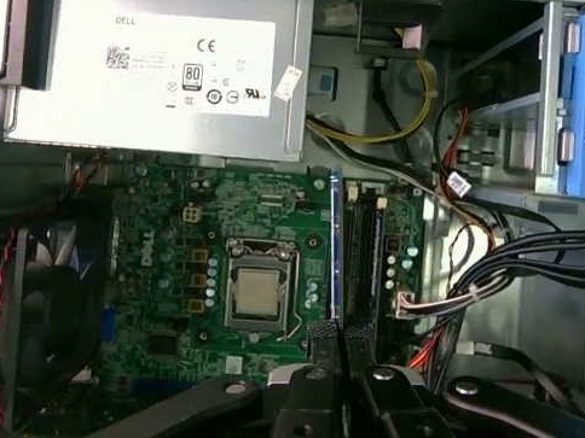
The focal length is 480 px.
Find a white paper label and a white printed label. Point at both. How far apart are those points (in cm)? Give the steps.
White paper label: pixel (204, 64), depth ≈ 21.5 cm
White printed label: pixel (284, 88), depth ≈ 21.4 cm
Offset in the image plane ≈ 3.7 cm
Depth offset = 21.5 - 21.4 = 0.1 cm
Straight-line distance = √(offset in the image plane² + depth offset²) = √(3.7² + 0.1²) = 3.7 cm
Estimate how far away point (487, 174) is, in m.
0.361
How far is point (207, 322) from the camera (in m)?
0.350
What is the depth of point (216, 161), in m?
0.361
